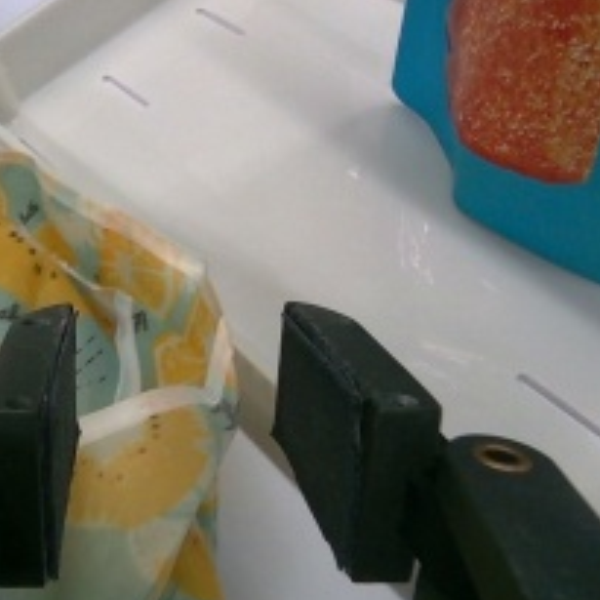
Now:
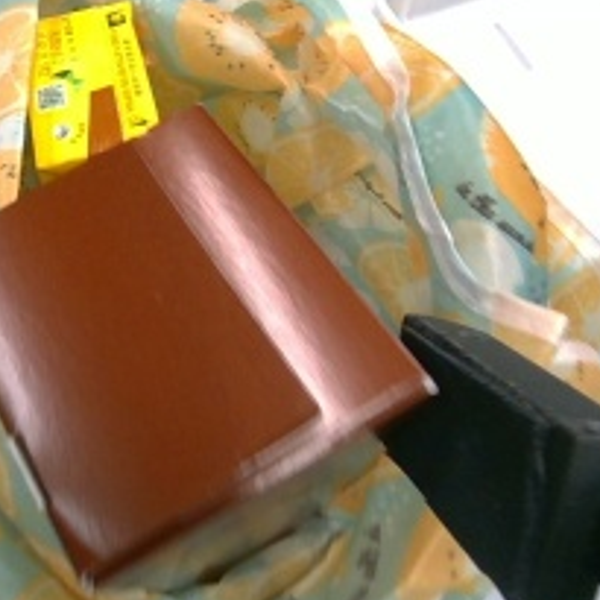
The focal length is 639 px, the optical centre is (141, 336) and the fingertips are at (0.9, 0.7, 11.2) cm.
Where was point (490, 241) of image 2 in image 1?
out of view
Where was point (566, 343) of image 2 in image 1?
[131, 400]
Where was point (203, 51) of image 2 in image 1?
out of view
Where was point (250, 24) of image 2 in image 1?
out of view
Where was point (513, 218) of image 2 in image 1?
out of view
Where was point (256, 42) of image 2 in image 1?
out of view
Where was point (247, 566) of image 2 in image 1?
out of view
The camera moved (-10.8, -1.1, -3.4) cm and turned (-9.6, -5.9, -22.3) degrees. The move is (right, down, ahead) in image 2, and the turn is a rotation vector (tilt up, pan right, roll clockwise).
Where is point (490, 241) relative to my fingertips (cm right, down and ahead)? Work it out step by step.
Same point in image 1: out of view, so can't triangulate
Estimated depth ~ 16.6 cm
Right of the camera = (x - centre x) * depth / focal length = (490 - 141) * 16.6 / 639 = 9.1 cm
Down from the camera = (y - centre y) * depth / focal length = (241 - 336) * 16.6 / 639 = -2.5 cm
From the fingertips = (right, down, depth) - fingertips = (9.1, -2.5, 16.6) - (0.9, 0.7, 11.2) = (8.2, -3.2, 5.4) cm
Would closing now pinch that exact spot? no
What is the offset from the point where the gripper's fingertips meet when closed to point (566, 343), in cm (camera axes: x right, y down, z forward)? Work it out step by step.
Same point in image 1: (131, 400)
Lens distortion: small
Corrected for the turn = (131, 400) rotated by (9.6, 5.9, 22.3) degrees = (192, 299)
Parallax in x = 192 - 566 = -374 px
Pixels from centre = 192 - 141 = 51 px
Depth = (focal length * move right - pixels from centre * move ahead) / parallax = (639 * (-10.8) - 51 * (-3.4)) / (-374) = (-6901.2 - (-173.4)) / (-374) = -6727.8 / (-374) = 18.0 cm
Right of the camera = (x - centre x) * depth / focal length = (566 - 141) * 18.0 / 639 = 12.0 cm
Down from the camera = (y - centre y) * depth / focal length = (343 - 336) * 18.0 / 639 = 0.2 cm
From the fingertips = (right, down, depth) - fingertips = (12.0, 0.2, 18.0) - (0.9, 0.7, 11.2) = (11.1, -0.5, 6.8) cm
Would closing now pinch that exact spot? no
